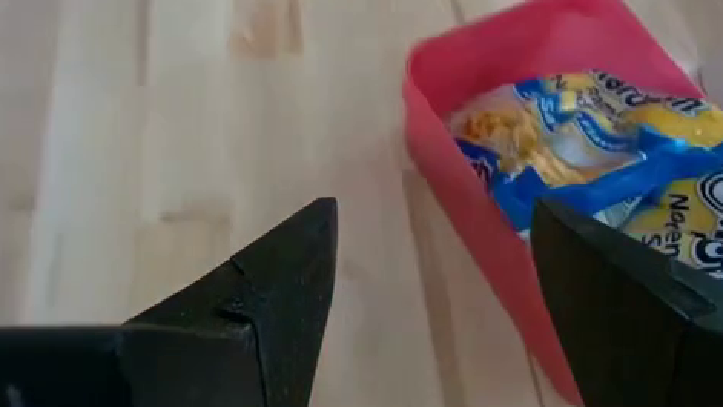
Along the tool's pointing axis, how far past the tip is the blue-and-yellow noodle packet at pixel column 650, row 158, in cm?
7.9
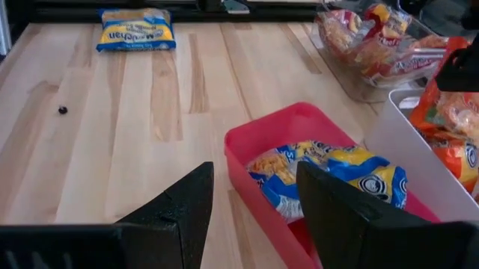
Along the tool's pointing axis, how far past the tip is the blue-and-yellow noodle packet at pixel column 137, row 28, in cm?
38.5
